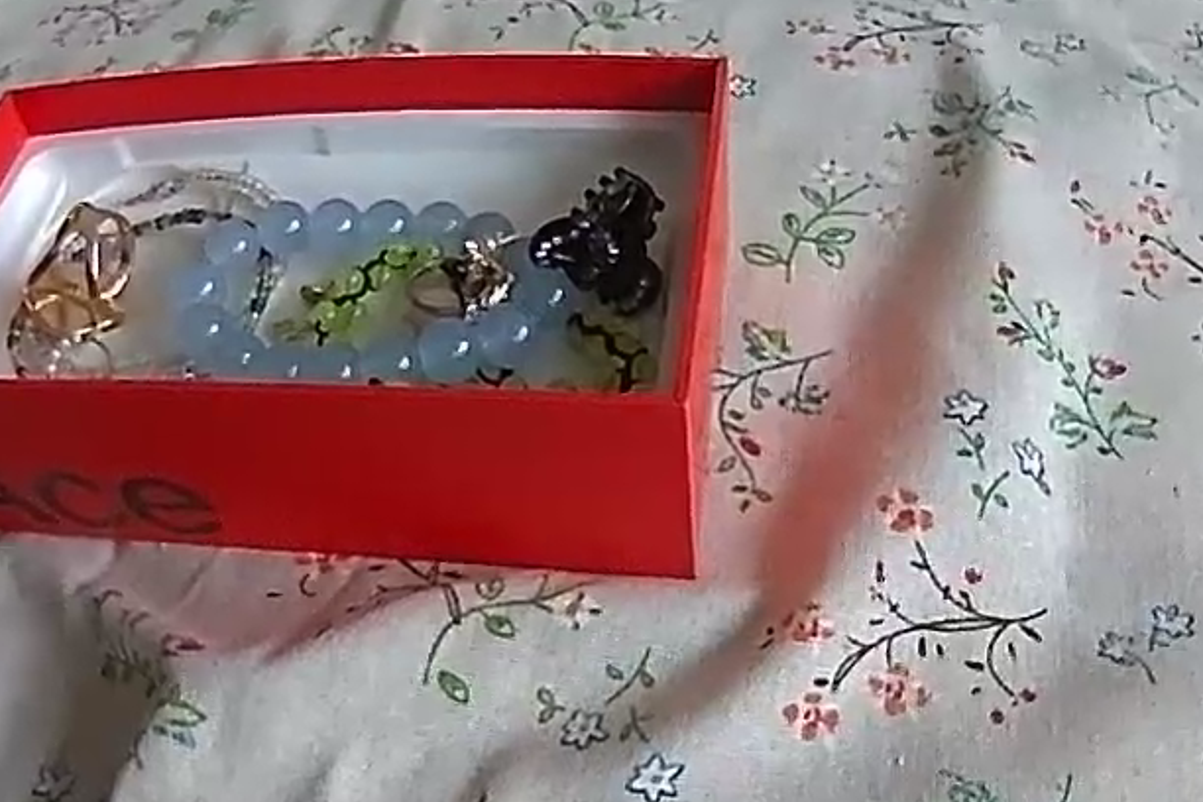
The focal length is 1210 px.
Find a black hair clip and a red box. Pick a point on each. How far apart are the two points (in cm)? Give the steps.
Black hair clip: at (602, 244), depth ~ 21.7 cm
Red box: at (514, 476), depth ~ 21.5 cm
Offset in the image plane ~ 4.5 cm
Depth offset = 21.7 - 21.5 = 0.2 cm
Distance = sqrt(offset in the image plane**2 + depth offset**2) = sqrt(4.5**2 + 0.2**2) = 4.5 cm
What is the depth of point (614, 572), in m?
0.241
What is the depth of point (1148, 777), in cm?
22.0
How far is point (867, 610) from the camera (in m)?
0.232
